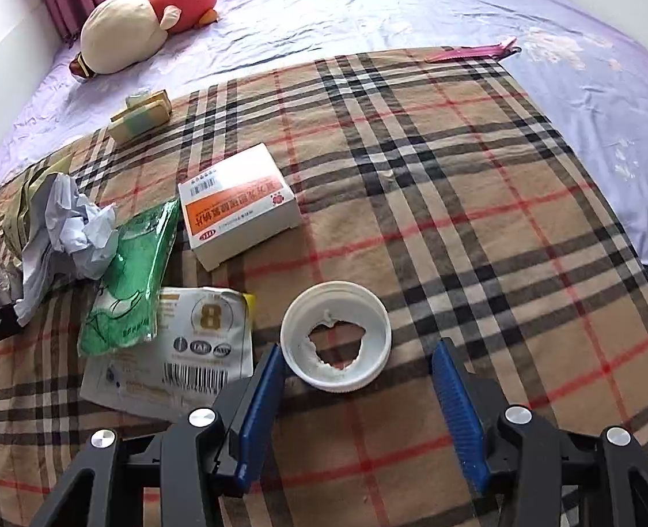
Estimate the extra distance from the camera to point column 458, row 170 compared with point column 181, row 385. About 4.6cm.
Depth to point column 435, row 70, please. About 21.5cm.
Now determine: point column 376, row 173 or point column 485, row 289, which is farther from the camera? Point column 376, row 173.
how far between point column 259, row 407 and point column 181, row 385 About 4.6cm.
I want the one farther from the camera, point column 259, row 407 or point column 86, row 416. Point column 86, row 416.
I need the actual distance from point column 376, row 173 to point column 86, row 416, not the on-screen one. About 18.7cm.
